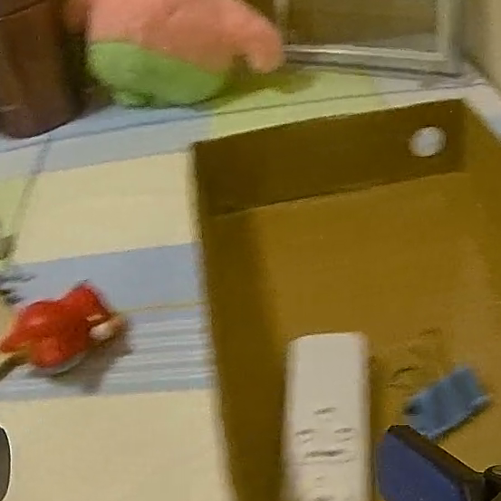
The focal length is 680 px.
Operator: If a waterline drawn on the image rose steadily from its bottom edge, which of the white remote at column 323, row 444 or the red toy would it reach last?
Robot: the red toy
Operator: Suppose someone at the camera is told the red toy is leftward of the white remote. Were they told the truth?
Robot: yes
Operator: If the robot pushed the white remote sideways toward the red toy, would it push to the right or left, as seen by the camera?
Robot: left
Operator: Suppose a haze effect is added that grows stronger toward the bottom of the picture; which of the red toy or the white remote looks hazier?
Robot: the white remote
